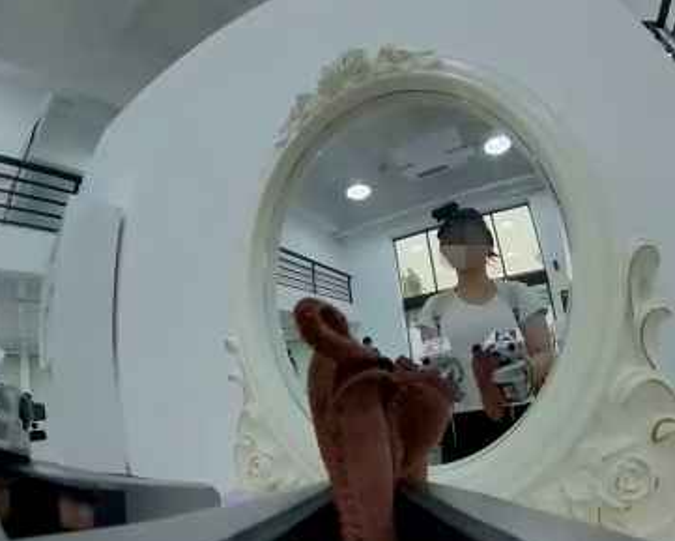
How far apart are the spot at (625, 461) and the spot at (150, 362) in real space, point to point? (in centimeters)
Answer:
Somewhere around 90.3 cm.
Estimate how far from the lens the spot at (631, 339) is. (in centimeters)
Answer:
The depth is 16.9 cm.
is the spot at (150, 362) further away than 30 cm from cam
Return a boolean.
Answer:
True
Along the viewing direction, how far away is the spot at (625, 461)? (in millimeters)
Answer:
Its depth is about 134 mm.
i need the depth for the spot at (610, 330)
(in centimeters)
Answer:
The depth is 18.4 cm.
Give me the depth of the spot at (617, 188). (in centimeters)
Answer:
Maybe 20.8 cm.
